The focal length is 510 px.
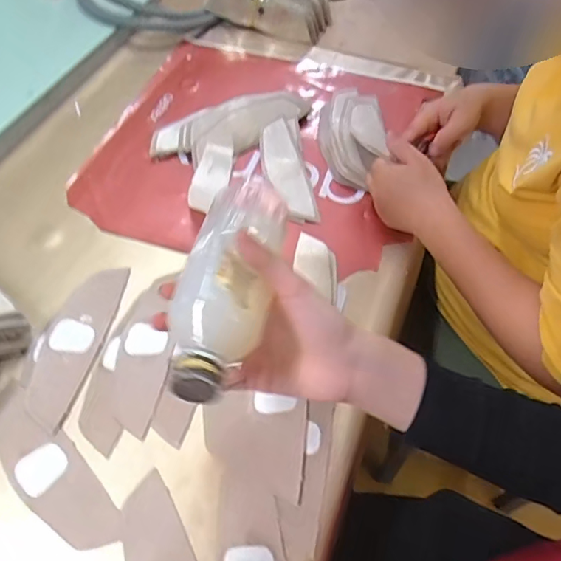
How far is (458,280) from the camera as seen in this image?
0.521m

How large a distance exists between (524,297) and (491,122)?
0.870 feet

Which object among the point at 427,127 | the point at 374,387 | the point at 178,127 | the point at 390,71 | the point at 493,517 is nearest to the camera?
the point at 374,387

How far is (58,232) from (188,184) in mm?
159

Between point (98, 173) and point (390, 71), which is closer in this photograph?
point (98, 173)

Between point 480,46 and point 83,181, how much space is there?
0.744 metres

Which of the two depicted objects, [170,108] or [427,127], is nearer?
[427,127]

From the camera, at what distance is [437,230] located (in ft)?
1.683

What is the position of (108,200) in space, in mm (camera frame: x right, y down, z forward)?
(-204, -95, 609)

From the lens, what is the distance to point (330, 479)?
1.413 feet

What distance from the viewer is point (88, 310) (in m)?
0.519

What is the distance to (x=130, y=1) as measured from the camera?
793 millimetres

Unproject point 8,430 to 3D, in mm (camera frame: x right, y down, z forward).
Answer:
(-236, 130, 447)

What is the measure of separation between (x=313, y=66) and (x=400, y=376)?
57.2 cm

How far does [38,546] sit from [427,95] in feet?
2.308

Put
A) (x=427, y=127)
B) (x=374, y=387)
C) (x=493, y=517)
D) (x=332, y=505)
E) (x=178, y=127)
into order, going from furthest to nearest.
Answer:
(x=178, y=127) → (x=427, y=127) → (x=493, y=517) → (x=332, y=505) → (x=374, y=387)

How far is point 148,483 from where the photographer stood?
0.433 metres

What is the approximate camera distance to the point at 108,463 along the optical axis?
1.449 ft

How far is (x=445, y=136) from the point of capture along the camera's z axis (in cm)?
60.2

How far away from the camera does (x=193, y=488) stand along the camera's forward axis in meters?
0.430

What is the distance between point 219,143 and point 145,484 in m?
0.404

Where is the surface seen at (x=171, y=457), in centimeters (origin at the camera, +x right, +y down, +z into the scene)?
(-9.4, 15.3, 44.5)

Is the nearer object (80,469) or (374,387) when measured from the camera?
(374,387)
